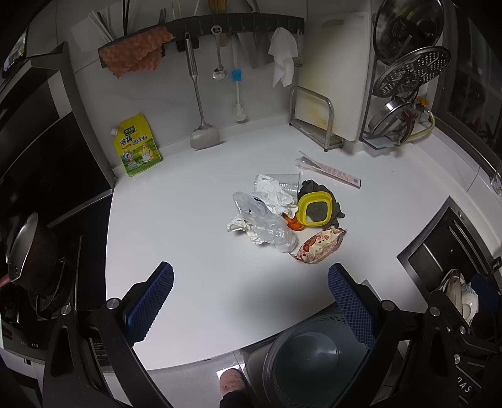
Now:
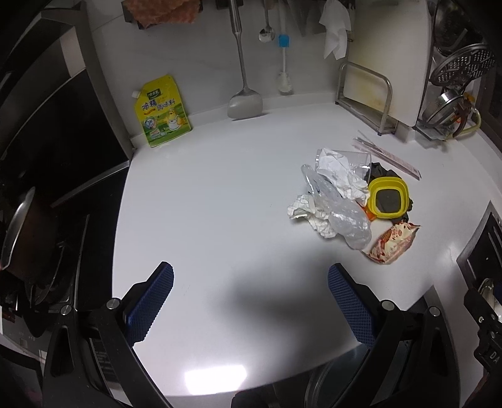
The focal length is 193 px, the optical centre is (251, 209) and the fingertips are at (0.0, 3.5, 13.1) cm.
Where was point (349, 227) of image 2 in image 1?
[269, 236]
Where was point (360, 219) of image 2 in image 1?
[277, 229]
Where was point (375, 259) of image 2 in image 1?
[300, 259]
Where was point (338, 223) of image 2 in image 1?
[260, 234]
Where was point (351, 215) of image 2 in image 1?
[269, 227]
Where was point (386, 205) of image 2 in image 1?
[315, 215]
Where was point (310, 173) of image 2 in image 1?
[242, 197]
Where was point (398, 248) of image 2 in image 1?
[325, 250]
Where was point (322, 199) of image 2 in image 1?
[250, 217]
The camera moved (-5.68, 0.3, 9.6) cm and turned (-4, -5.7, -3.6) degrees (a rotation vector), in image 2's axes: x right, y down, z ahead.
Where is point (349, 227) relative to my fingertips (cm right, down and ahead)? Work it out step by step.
Same point in image 1: (269, 236)
Lens distortion: too large to triangulate
Estimated depth ≈ 19.9 cm
Right of the camera ≈ 11.2 cm
Down from the camera ≈ 2.0 cm
Offset = (right, down, depth) - fingertips = (11.2, 2.0, 19.9) - (0.0, 3.5, 13.1) = (11.2, -1.5, 6.8) cm
Is that point where the fingertips would close? no
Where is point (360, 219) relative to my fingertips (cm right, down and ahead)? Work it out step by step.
Same point in image 1: (277, 229)
Lens distortion: too large to triangulate
Estimated depth ≈ 19.5 cm
Right of the camera ≈ 12.6 cm
Down from the camera ≈ 1.1 cm
Offset = (right, down, depth) - fingertips = (12.6, 1.1, 19.5) - (0.0, 3.5, 13.1) = (12.6, -2.4, 6.4) cm
Is that point where the fingertips would close? no
